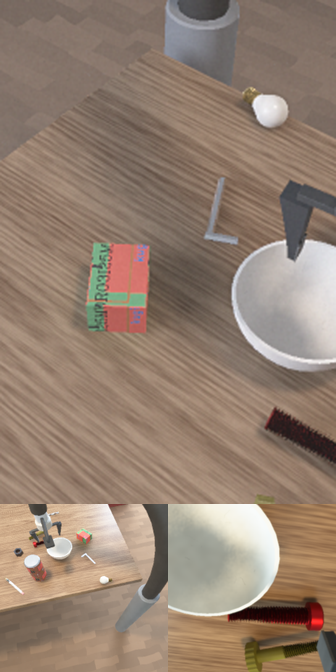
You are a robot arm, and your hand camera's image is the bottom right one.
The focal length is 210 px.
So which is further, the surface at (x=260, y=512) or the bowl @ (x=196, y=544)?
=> The bowl @ (x=196, y=544).
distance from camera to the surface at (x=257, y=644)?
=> 0.299 meters.
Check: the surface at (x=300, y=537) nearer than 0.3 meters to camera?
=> Yep.
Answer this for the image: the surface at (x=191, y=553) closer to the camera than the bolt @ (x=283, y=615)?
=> Yep.
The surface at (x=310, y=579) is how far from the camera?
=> 0.229 meters.
